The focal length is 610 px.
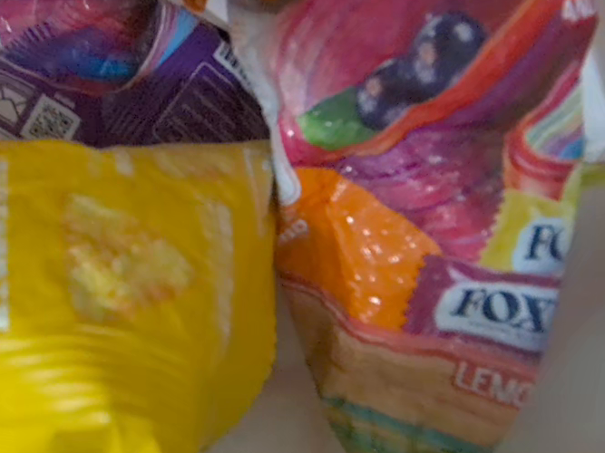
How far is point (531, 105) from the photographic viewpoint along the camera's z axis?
4.98 inches

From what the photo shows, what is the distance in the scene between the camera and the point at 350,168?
0.416 ft

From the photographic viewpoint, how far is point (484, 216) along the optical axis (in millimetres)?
131

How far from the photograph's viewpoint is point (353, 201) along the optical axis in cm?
12.9

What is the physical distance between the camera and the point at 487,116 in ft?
0.412

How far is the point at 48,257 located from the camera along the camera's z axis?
0.273ft

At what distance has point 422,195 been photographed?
0.421 ft
